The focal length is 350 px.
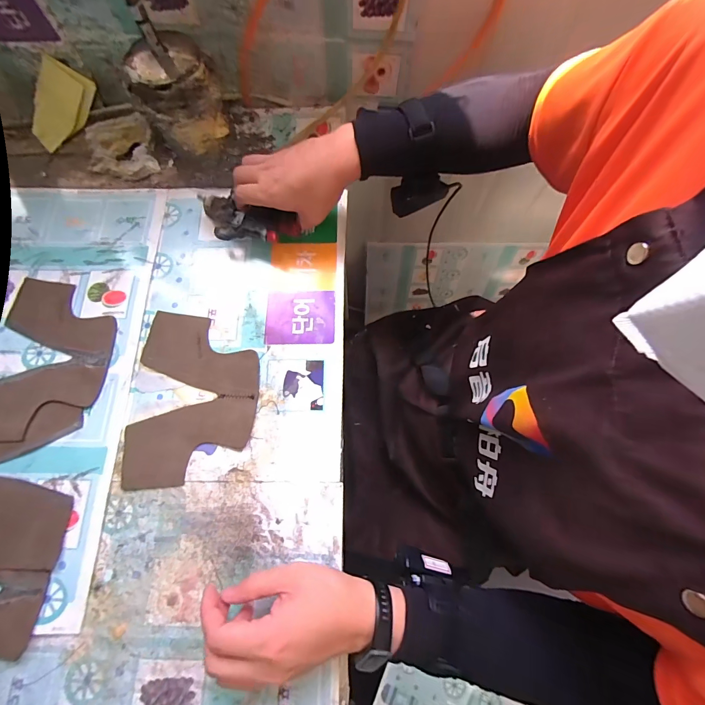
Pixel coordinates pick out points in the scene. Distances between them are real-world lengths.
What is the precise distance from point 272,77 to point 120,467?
560mm

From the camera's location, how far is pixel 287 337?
0.433 m

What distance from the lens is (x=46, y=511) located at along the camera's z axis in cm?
38.2

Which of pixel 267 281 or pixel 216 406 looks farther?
pixel 267 281

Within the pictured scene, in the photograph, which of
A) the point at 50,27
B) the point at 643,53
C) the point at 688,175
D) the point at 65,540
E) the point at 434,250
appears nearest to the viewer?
the point at 688,175

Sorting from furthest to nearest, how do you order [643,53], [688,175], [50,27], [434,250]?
[434,250], [50,27], [643,53], [688,175]

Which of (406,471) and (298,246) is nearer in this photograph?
(298,246)

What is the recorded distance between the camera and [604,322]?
0.222 m

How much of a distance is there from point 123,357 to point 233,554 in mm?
266

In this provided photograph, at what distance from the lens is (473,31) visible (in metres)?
0.456

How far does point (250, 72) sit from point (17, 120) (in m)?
0.370

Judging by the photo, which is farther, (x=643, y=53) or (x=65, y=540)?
(x=65, y=540)

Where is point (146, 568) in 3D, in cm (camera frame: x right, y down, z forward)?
(-21.4, 22.5, 36.7)

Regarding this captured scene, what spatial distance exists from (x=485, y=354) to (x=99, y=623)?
47.9 centimetres

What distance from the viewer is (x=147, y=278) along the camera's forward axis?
18.23 inches

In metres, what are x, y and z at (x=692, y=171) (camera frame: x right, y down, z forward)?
(0.175, -0.093, 0.182)

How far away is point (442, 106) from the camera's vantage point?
14.35 inches

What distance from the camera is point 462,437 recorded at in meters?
0.420

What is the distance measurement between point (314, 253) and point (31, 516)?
43.8 centimetres

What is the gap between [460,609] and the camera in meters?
0.333

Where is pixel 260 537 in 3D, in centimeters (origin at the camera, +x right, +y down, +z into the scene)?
(-9.7, 19.5, 37.3)

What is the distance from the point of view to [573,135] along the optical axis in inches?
11.54

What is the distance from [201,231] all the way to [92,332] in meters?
0.188
